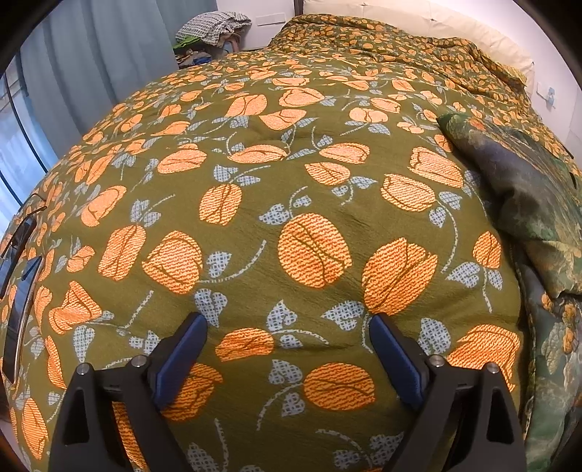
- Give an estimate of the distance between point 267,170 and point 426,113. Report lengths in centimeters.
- 22.0 centimeters.
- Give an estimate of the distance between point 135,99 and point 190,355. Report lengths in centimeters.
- 69.4 centimeters.
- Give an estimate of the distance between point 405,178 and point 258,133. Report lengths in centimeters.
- 13.2 centimeters.
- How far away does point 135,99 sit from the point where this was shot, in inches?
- 16.0 inches.
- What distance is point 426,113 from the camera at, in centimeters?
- 19.2 centimeters.
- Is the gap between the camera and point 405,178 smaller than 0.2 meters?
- Yes.
